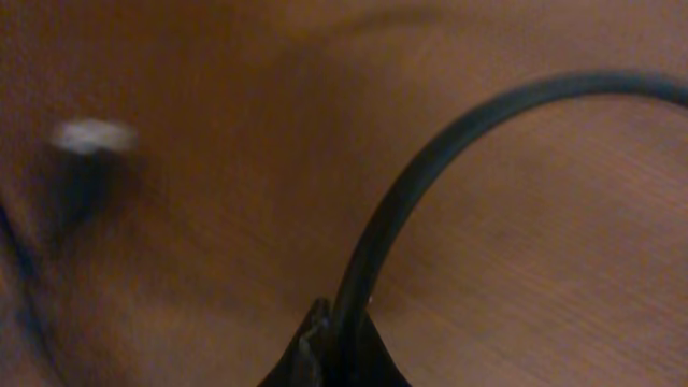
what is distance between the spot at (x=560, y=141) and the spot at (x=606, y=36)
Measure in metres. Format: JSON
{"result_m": 0.058}
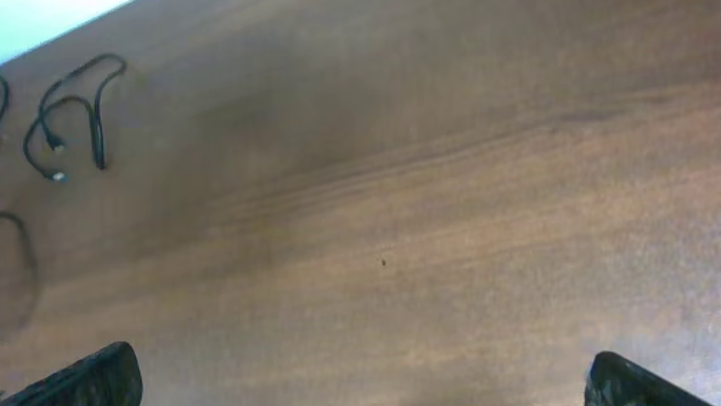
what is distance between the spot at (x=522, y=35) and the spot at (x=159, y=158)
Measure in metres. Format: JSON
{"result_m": 0.462}
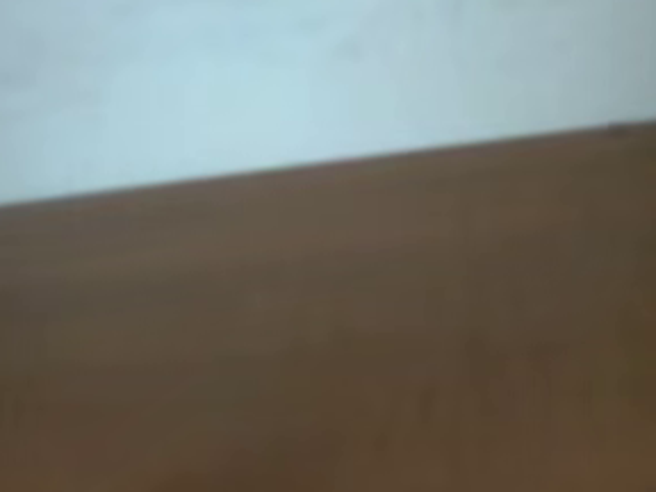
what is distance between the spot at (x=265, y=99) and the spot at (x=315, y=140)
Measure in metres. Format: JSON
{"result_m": 0.057}
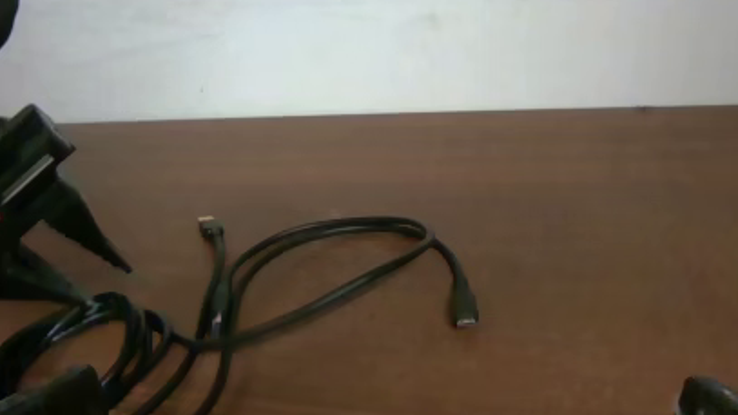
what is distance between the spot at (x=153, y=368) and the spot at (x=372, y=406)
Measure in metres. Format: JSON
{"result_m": 0.136}
